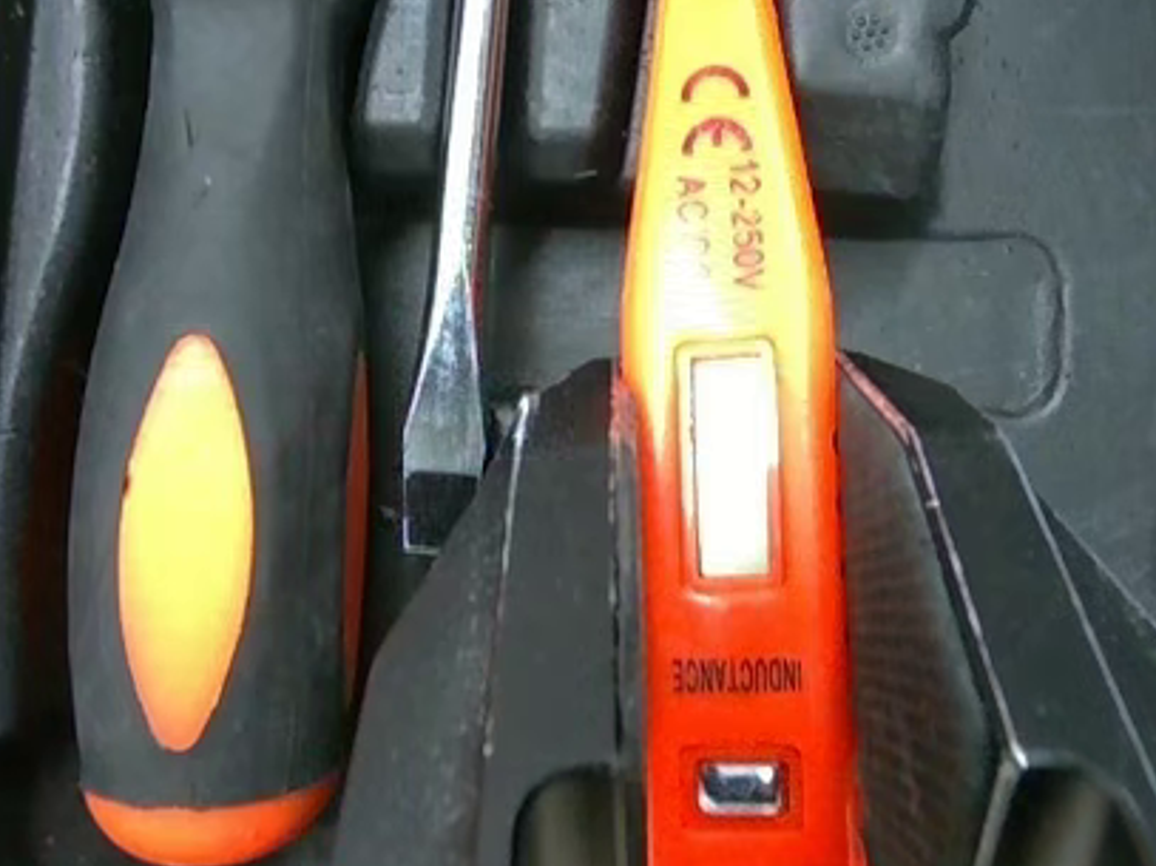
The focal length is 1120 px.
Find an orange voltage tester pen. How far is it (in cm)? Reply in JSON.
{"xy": [728, 211], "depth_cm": 9.3}
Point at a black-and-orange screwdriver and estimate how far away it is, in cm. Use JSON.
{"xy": [214, 467], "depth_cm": 8.8}
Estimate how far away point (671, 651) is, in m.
0.083
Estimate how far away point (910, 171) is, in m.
0.102
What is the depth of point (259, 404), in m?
0.089
